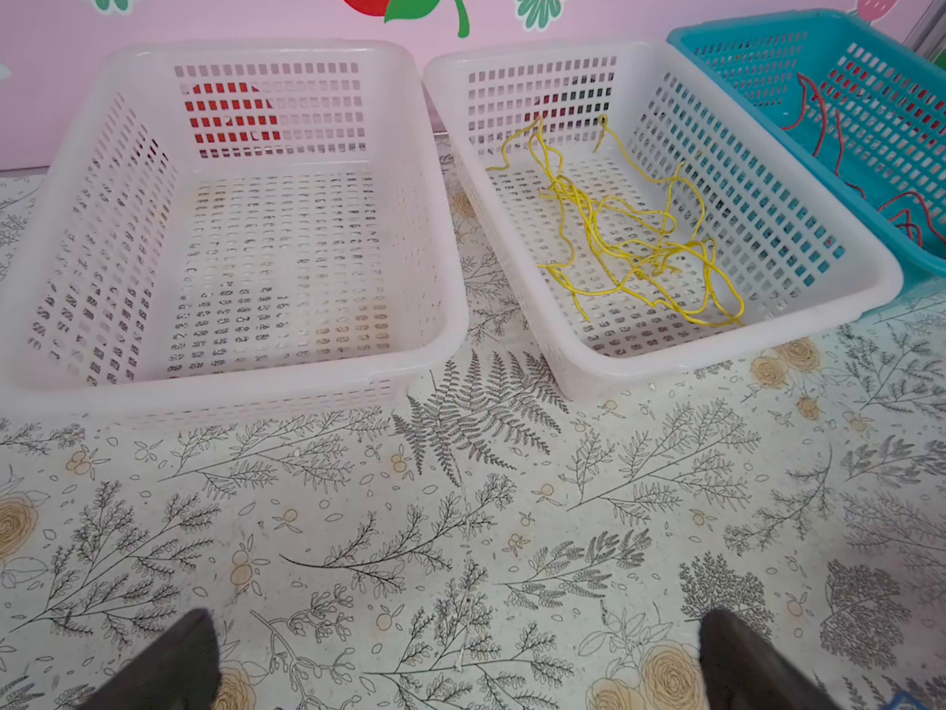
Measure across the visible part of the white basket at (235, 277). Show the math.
True size ~ 26.4 cm
Edges: (21, 244), (449, 218)
Apparent size = sqrt((449 - 21)**2 + (244 - 218)**2) = 429 px
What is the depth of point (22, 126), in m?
0.488
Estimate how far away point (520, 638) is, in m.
0.301
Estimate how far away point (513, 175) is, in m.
0.530
